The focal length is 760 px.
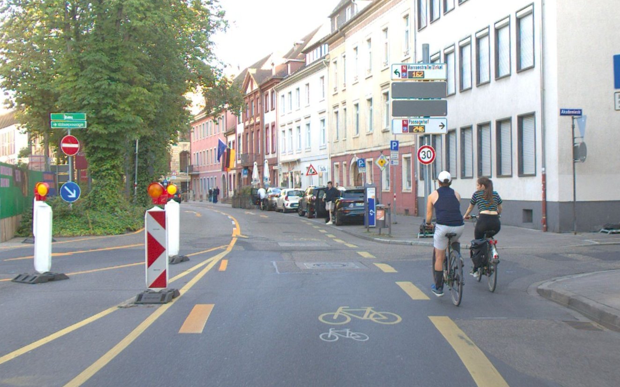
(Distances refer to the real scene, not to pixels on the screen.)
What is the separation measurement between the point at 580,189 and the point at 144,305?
1711cm

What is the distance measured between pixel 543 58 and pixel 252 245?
1128 cm

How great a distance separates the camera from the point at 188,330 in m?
8.37

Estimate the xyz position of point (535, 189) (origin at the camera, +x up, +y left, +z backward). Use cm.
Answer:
(13, -756, -2494)

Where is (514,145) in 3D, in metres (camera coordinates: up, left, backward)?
(1.61, -7.27, -26.51)

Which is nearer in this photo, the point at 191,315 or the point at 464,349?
the point at 464,349

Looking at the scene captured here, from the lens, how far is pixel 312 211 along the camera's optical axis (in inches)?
1591

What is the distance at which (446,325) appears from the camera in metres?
8.57

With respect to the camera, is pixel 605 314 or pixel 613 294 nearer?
pixel 605 314

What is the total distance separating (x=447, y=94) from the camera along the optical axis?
33.1 metres

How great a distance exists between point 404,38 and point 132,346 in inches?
1327

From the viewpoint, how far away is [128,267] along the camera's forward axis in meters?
14.8

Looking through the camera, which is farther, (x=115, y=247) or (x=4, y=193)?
(x=4, y=193)

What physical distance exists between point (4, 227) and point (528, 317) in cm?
1600

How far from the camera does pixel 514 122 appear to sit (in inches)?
1042

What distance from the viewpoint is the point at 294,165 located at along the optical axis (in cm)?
6455

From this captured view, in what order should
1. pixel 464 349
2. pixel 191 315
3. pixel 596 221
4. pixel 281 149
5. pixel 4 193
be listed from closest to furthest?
pixel 464 349 < pixel 191 315 < pixel 4 193 < pixel 596 221 < pixel 281 149

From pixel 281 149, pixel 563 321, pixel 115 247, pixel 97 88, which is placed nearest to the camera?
pixel 563 321

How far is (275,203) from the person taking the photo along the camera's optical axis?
52.5 metres

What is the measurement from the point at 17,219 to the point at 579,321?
1902 cm

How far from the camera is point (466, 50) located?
31.2 meters

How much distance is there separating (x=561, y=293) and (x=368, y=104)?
35797 mm

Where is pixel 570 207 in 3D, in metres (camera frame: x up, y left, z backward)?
(-0.44, -8.18, -23.38)
